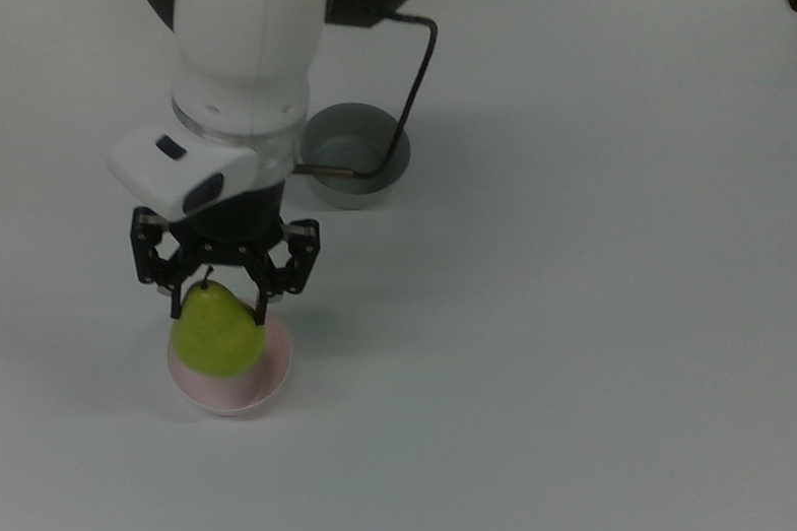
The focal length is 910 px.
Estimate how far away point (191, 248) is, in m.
0.669
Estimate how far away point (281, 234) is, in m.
0.665
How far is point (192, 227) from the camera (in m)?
0.625
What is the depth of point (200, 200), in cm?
55.6
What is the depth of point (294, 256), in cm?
67.3
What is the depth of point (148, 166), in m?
0.548
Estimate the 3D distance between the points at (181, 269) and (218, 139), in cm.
15.5
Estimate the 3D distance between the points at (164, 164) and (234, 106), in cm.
5.6
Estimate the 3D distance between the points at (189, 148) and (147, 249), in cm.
13.6
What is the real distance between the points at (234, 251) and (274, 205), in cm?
5.6
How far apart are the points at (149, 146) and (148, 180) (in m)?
0.025
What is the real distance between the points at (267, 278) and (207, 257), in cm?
5.3
